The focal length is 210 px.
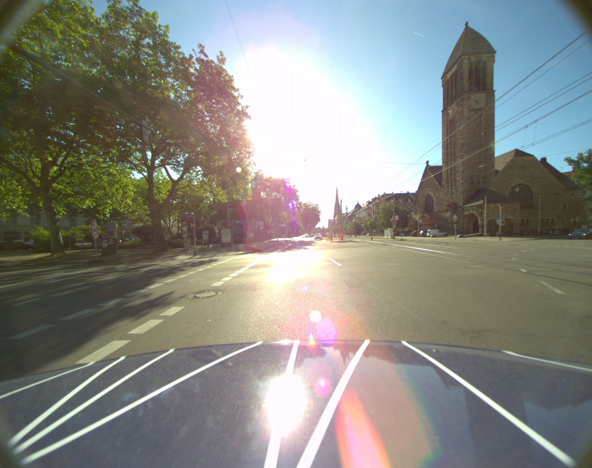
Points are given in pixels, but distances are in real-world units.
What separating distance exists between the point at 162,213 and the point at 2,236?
5206 cm

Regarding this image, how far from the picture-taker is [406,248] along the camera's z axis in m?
18.4

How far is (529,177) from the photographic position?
48.2 m

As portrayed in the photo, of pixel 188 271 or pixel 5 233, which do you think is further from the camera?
pixel 5 233

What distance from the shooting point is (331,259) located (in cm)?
1240

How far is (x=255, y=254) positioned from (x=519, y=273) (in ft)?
50.1

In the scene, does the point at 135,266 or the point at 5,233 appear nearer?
the point at 135,266

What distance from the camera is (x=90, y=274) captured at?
376 inches

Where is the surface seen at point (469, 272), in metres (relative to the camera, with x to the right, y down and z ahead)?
(6.64, 1.39, 8.03)

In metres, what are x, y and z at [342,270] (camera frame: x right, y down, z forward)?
(1.95, 1.47, 8.93)

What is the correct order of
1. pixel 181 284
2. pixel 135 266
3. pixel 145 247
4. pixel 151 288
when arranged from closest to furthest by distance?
pixel 151 288, pixel 181 284, pixel 135 266, pixel 145 247

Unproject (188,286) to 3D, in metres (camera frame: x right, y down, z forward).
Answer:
(-3.49, 1.60, 6.64)

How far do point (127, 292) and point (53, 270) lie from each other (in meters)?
10.7

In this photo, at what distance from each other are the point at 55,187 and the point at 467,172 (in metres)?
68.4

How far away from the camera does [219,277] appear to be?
25.9 feet

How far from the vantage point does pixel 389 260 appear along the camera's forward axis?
11585 mm

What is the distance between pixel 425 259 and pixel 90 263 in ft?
68.4

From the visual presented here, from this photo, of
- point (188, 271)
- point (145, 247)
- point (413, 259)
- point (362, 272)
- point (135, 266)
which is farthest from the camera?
point (145, 247)

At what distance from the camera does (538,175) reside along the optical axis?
48.2 m

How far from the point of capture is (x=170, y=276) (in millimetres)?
8364

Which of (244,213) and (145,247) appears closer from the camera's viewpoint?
(145,247)

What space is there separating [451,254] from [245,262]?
13.2 m

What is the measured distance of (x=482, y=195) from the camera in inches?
1737
